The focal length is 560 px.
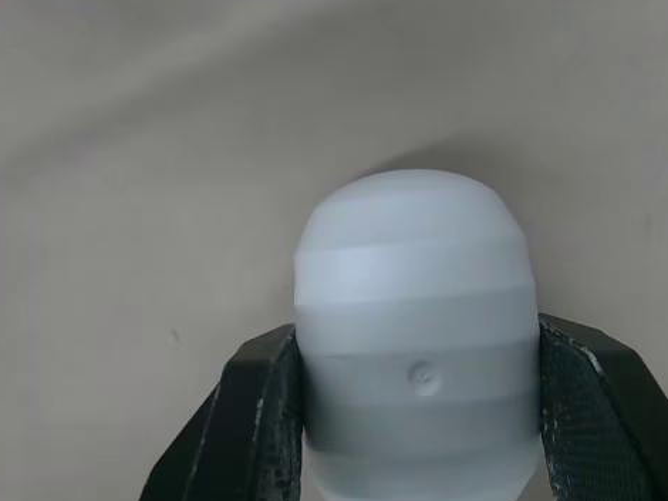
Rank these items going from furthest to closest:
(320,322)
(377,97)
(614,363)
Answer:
(377,97)
(320,322)
(614,363)

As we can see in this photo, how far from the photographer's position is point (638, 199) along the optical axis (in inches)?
4.23

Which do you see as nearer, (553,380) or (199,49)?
(553,380)

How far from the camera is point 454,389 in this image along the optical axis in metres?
0.082

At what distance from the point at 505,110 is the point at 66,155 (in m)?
0.091

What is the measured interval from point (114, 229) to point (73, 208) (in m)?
0.010

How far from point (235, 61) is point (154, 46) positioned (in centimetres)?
1.7

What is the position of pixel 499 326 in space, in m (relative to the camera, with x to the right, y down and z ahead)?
(0.025, 0.012, 0.084)

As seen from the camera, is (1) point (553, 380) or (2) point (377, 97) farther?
(2) point (377, 97)

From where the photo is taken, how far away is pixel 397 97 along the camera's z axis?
0.112 meters

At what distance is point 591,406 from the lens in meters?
0.069

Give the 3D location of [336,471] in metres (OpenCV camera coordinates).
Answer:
(0.000, 0.035, 0.087)

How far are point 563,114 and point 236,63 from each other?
0.067 metres

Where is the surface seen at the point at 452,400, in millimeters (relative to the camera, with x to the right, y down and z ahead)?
(18, 22, 82)

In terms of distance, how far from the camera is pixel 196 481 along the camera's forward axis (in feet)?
0.210

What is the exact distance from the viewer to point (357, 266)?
0.088m

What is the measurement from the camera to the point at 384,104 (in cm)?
11.2

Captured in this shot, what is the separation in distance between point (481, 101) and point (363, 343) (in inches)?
2.23

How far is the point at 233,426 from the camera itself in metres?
0.067

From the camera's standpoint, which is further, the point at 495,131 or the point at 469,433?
the point at 495,131

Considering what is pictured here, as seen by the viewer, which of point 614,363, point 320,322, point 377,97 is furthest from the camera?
point 377,97

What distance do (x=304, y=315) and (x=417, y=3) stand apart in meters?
0.068

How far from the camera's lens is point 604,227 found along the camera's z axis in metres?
0.104
